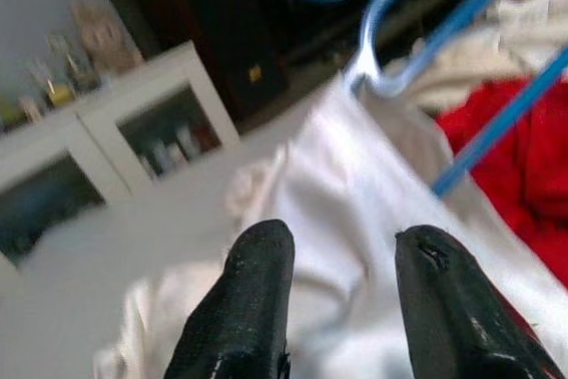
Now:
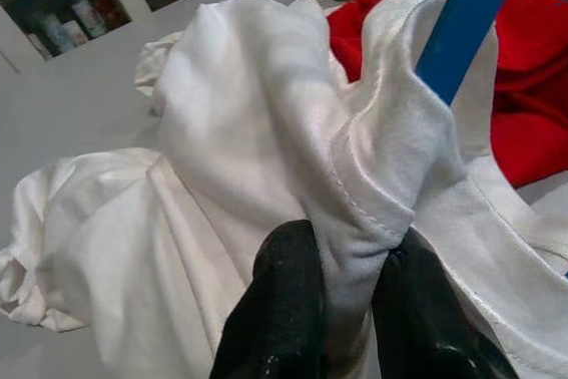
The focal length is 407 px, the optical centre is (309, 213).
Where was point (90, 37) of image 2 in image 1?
[187, 157]
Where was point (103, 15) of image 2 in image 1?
[199, 139]
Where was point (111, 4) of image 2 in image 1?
[206, 131]
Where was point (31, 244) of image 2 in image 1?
[134, 341]
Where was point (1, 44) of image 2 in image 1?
[118, 166]
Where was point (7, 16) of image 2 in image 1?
[126, 144]
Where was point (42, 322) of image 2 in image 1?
out of view
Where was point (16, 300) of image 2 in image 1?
out of view
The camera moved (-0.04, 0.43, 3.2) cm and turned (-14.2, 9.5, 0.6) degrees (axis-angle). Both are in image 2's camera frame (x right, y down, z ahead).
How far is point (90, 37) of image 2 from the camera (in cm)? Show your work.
In image 1: (187, 157)
Lens distortion: small
With the camera's turn undone = (187, 157) rotated by (14.2, -9.5, -0.6) degrees = (95, 42)
Shift in x = 95 - 90 = 5 px, too small to triangulate
Estimated depth ≈ 102.0 cm
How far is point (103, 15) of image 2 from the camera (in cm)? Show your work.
In image 1: (199, 139)
Lens distortion: small
With the camera's turn undone = (199, 139) rotated by (14.2, -9.5, -0.6) degrees = (108, 20)
Shift in x = 108 - 103 = 5 px, too small to triangulate
Estimated depth ≈ 101.9 cm
